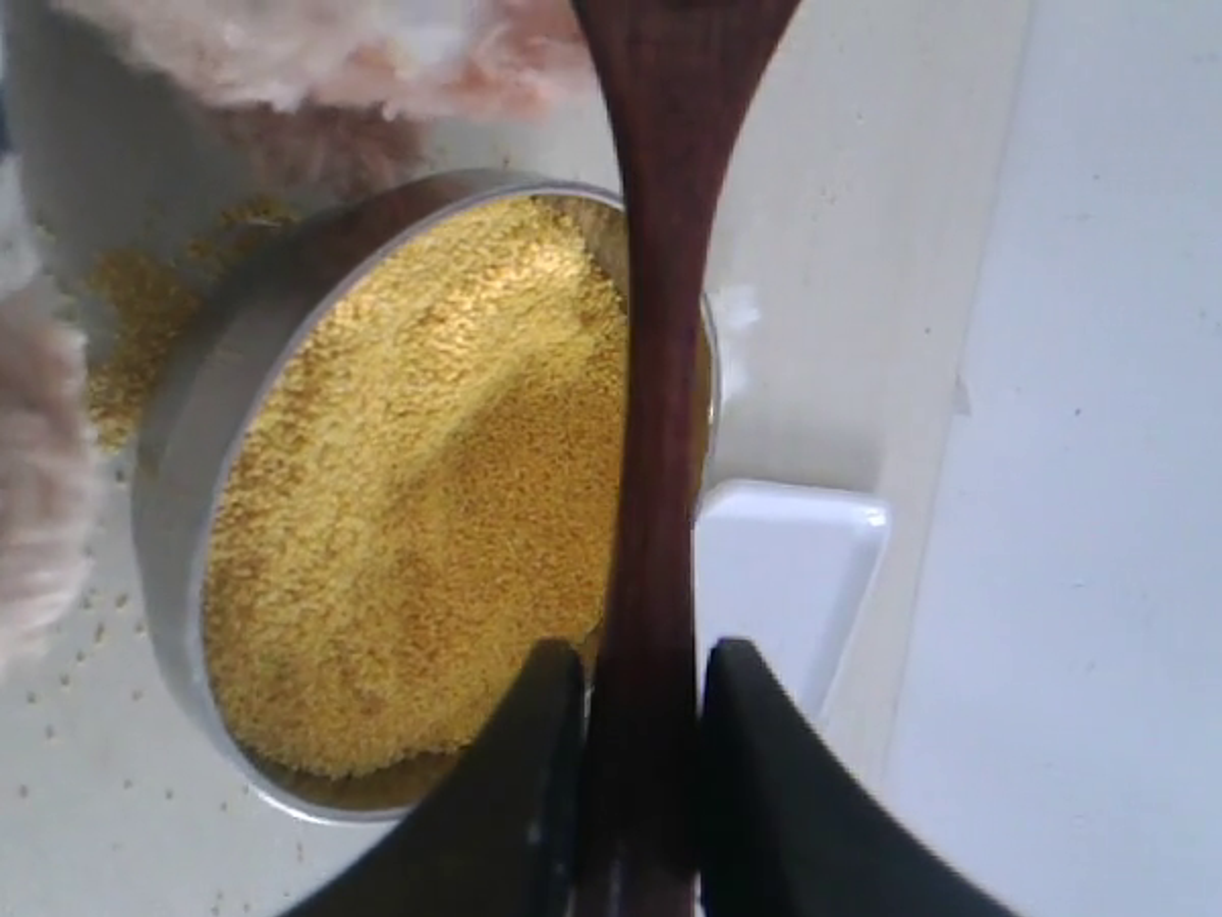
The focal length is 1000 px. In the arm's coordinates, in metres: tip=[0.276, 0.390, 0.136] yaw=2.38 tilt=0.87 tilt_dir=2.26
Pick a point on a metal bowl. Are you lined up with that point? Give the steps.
Metal bowl: at (174, 469)
Where the gripper would land if it went straight down: (164, 436)
Error right in the image ≈ -0.008 m
Error up in the image ≈ 0.004 m
Image right, in the arm's axes = (cos(yaw), sin(yaw)) = (cos(2.38), sin(2.38)) = (-0.724, 0.690)
Image up, in the arm's axes = (-sin(yaw), cos(yaw)) = (-0.690, -0.724)
Move = error right · image right + error up · image up = -0.008 · (-0.724, 0.690) + 0.004 · (-0.690, -0.724) = (0.003, -0.008) m
New position = tip + move = (0.276, 0.390) + (0.003, -0.008) = (0.279, 0.382) m
Distance to move = √(0.003² + (-0.008)²) = 0.009 m
Lined up (within 0.02 m)? 0.009 < 0.02, so yes
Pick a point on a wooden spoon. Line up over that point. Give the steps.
Wooden spoon: at (656, 406)
Where the gripper would land if it went straight down: (164, 436)
Error right in the image ≈ 0.001 m
Error up in the image ≈ 0.040 m
Image right, in the arm's axes = (cos(yaw), sin(yaw)) = (cos(2.38), sin(2.38)) = (-0.724, 0.690)
Image up, in the arm's axes = (-sin(yaw), cos(yaw)) = (-0.690, -0.724)
Move = error right · image right + error up · image up = 0.001 · (-0.724, 0.690) + 0.040 · (-0.690, -0.724) = (-0.028, -0.028) m
New position = tip + move = (0.276, 0.390) + (-0.028, -0.028) = (0.248, 0.362) m
Distance to move = √((-0.028)² + (-0.028)²) = 0.040 m
Lined up to begin with (within 0.02 m)? 0.040 ≥ 0.02, so no
